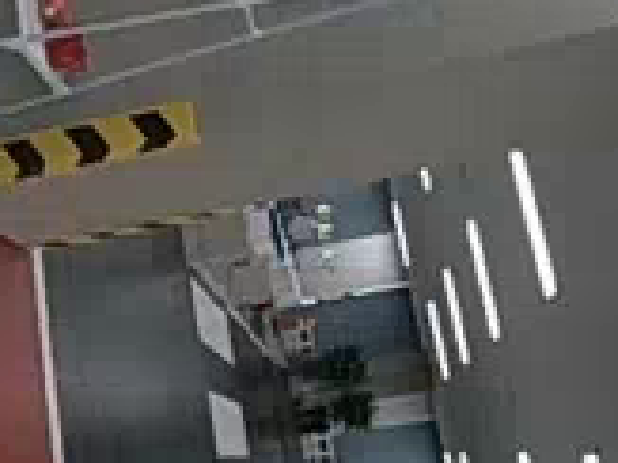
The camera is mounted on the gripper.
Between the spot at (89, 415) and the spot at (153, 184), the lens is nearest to the spot at (153, 184).
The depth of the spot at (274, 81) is 2.29 meters.
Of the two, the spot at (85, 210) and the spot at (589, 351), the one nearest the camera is the spot at (85, 210).
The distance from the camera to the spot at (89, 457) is 3.29 meters.
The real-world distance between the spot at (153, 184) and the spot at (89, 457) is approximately 1.34 meters.
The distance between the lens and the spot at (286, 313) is 13.03 meters.
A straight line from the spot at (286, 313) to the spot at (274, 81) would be 10.87 meters long.
